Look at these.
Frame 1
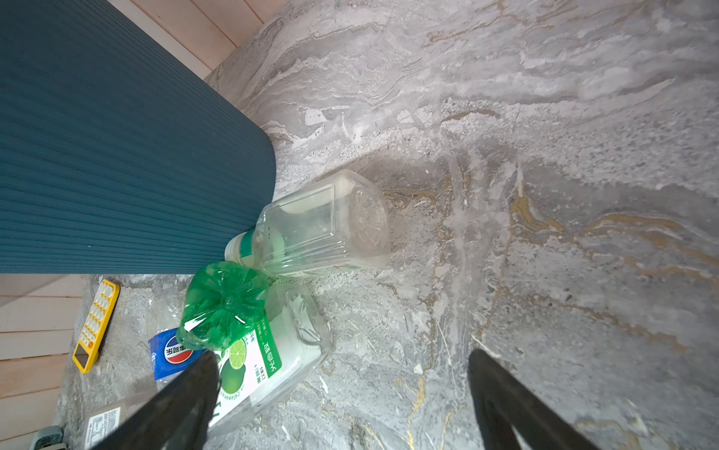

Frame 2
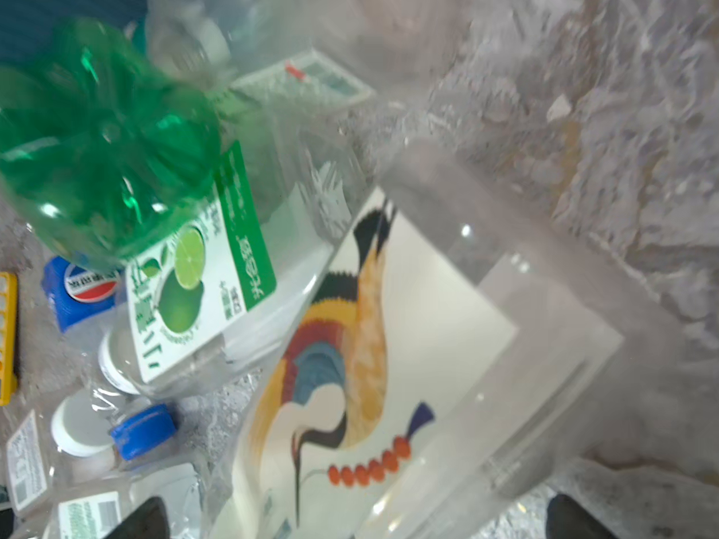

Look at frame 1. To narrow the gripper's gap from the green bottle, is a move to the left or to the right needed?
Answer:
left
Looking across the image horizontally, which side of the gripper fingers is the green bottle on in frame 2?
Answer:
left
